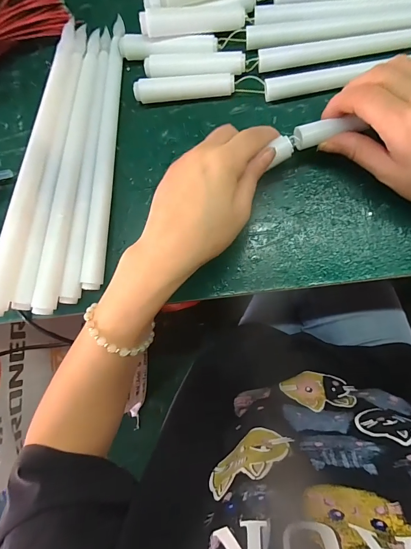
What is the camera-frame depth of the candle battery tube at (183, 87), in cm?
28.0
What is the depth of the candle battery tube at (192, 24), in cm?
26.3
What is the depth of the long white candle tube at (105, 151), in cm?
28.7
